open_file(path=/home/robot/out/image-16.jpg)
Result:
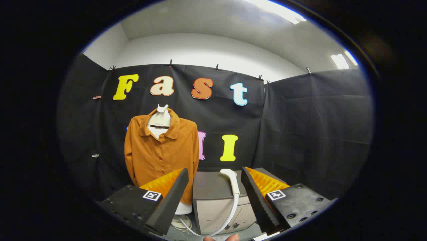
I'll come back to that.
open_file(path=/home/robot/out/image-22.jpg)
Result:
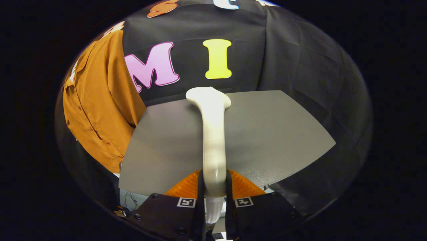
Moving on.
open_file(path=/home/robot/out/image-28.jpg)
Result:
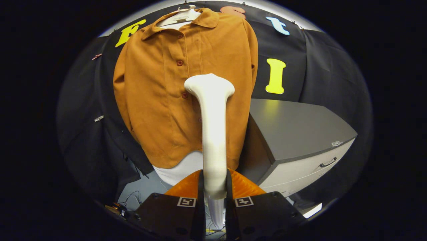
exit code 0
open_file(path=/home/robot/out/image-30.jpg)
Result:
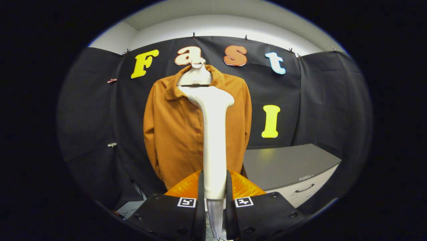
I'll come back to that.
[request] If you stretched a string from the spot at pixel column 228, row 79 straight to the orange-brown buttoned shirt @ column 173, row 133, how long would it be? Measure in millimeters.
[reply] 330 millimetres
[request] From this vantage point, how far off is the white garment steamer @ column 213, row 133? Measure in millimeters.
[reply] 130 millimetres
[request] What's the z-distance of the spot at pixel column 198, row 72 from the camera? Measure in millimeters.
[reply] 397 millimetres
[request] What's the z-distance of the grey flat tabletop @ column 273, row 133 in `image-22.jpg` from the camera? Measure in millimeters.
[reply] 207 millimetres
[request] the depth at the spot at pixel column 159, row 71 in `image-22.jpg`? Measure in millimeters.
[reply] 509 millimetres
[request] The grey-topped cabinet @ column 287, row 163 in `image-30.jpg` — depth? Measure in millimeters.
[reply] 363 millimetres
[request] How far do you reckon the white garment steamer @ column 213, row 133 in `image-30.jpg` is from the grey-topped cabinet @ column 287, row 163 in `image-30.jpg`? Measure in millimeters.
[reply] 422 millimetres
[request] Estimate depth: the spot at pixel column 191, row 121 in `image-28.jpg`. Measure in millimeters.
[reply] 298 millimetres
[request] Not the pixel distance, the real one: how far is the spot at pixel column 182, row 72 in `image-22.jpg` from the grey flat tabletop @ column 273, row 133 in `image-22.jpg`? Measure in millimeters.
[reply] 611 millimetres
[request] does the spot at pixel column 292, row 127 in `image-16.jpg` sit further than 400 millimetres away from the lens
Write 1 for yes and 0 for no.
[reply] 1
